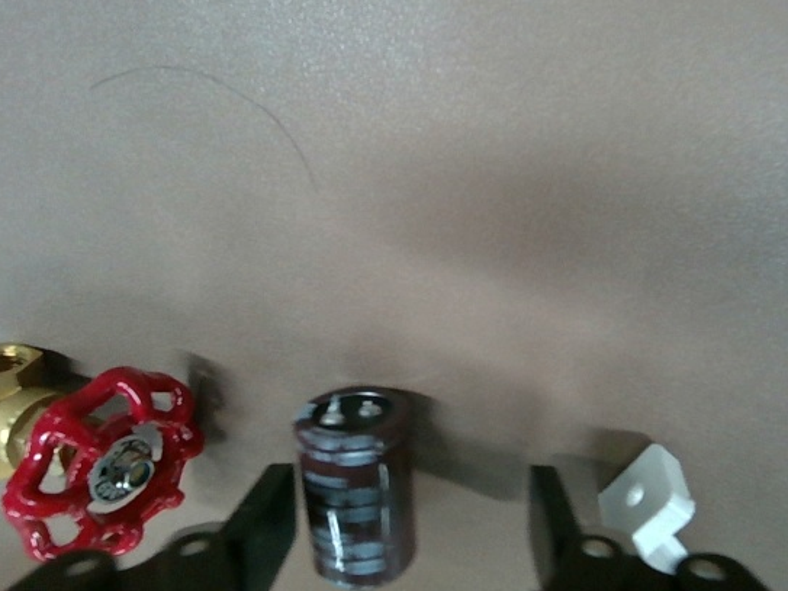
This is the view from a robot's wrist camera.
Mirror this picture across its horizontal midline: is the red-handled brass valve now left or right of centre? Left
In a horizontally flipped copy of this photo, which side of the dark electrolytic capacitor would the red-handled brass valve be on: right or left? Right
